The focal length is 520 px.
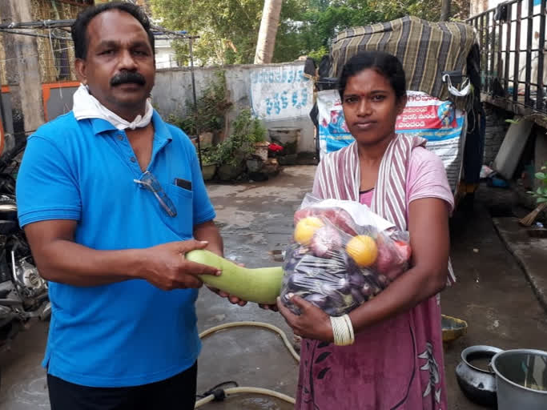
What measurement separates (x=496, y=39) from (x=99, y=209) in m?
8.53

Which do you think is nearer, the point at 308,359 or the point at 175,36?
the point at 308,359

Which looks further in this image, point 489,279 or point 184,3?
point 184,3

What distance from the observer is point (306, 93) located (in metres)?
11.4

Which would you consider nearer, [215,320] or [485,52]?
[215,320]

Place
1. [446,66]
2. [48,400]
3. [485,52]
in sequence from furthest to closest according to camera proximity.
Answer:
1. [485,52]
2. [446,66]
3. [48,400]

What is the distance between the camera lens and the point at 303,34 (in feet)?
79.3

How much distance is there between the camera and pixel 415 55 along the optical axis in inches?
211

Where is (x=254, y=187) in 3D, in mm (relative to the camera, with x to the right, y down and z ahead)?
(-350, -314, 9530)

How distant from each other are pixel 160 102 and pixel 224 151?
2.59 metres

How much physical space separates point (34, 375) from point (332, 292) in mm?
2935

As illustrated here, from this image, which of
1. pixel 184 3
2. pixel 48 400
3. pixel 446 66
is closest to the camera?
pixel 48 400

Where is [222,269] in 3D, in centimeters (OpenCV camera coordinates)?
(-14, 18, 148)

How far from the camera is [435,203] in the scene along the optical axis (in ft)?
4.78

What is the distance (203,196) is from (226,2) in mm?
15599

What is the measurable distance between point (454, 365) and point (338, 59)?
3477mm

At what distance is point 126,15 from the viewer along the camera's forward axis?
1572 millimetres

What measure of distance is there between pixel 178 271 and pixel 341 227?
0.45 m

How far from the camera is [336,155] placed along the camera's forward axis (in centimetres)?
177

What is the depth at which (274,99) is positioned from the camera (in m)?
11.5

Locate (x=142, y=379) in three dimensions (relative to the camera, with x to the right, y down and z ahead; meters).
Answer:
(-0.39, 0.51, 1.54)

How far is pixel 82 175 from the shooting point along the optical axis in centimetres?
144

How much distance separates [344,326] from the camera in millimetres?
1329
